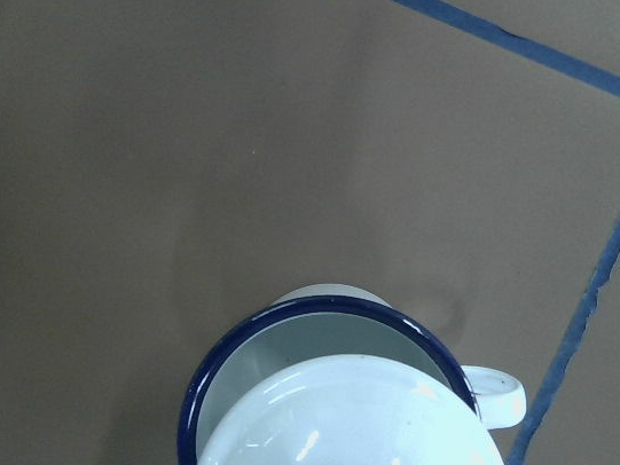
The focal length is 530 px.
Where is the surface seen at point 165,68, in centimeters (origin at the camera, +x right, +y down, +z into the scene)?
(-7.8, -8.9, 29.2)

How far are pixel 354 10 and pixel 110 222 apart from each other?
175 millimetres

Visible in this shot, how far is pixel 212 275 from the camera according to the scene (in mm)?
293

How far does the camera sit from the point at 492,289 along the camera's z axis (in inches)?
11.33

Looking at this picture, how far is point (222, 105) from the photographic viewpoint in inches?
11.47

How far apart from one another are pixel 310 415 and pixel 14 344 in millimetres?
222

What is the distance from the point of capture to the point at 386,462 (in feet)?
0.475

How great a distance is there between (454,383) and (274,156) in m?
0.157

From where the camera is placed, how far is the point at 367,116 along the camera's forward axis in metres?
0.288

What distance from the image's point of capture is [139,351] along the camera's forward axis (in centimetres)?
29.6

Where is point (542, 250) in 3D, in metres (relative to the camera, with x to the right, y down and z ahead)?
(0.126, 0.010, 0.286)

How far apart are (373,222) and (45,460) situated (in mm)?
228

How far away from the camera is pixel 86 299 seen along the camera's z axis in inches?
11.65

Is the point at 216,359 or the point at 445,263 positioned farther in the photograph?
the point at 445,263

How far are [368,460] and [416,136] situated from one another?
0.615 ft

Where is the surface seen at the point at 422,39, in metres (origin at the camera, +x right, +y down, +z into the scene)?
(0.060, -0.103, 0.286)

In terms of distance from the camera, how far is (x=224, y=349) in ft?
0.637

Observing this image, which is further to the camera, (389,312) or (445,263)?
(445,263)

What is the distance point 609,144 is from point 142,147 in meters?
0.252

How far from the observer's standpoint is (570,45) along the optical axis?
28.3cm
